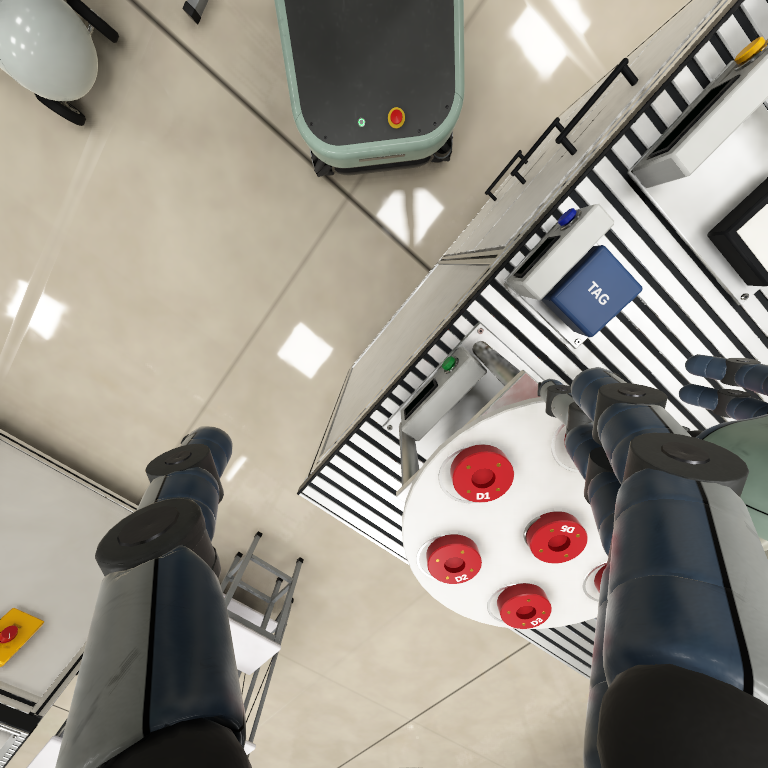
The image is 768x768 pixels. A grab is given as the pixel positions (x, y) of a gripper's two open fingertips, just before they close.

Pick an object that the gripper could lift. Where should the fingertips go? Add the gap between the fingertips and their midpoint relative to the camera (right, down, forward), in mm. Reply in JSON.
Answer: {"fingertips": [[488, 610], [556, 593]], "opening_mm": 77, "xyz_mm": [155, 246, 364]}

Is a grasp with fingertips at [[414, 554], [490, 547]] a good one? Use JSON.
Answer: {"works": true}

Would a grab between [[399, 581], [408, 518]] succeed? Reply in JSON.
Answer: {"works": false, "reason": "misses"}

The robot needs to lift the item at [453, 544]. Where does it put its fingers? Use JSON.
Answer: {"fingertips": [[416, 561], [488, 549]]}

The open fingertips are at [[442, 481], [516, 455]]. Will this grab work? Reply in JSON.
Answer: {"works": true}

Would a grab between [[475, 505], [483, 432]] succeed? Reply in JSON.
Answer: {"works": true}

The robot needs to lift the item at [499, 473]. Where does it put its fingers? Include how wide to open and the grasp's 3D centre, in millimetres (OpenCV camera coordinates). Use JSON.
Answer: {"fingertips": [[441, 484], [519, 455]], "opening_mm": 77, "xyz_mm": [90, 81, 304]}

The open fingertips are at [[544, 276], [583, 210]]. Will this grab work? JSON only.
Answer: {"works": false, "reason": "too_narrow"}

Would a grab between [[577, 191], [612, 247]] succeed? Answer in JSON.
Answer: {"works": false, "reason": "off_balance"}

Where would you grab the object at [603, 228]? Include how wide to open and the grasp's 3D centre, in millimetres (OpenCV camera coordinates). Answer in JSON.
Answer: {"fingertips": [[542, 227], [573, 272]], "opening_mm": 74, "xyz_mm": [230, -177, 426]}

